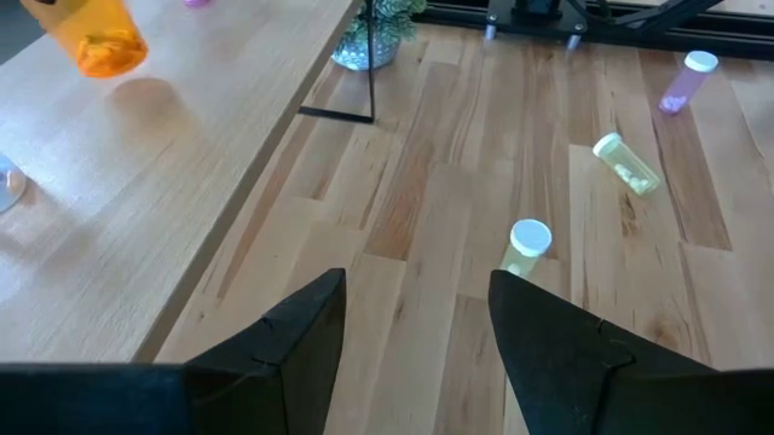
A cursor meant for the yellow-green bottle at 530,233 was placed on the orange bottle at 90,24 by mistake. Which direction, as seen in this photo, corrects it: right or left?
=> right
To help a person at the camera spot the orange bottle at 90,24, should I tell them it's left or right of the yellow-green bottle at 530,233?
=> left
